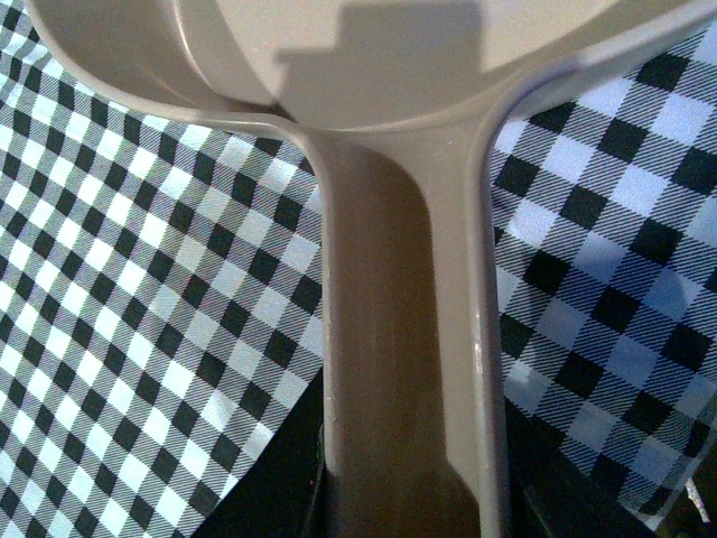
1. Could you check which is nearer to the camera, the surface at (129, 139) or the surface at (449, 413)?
The surface at (449, 413).
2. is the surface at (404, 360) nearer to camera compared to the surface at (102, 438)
Yes.
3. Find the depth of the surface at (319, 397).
8.1 cm.
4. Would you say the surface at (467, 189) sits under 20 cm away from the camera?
Yes.
